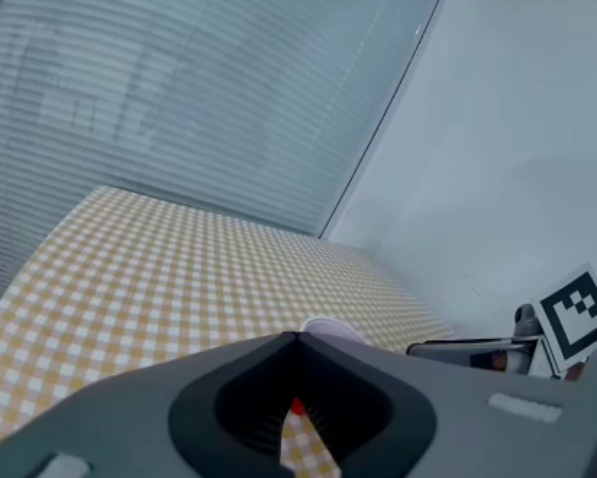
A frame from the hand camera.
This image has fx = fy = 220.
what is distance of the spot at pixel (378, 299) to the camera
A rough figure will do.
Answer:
19 in
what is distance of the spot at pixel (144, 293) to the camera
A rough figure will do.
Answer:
8 in
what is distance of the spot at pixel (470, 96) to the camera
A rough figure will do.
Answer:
17 in
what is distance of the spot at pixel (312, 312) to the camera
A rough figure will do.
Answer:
13 in
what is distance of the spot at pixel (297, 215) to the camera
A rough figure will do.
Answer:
24 in
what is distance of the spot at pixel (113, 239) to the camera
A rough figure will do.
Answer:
10 in
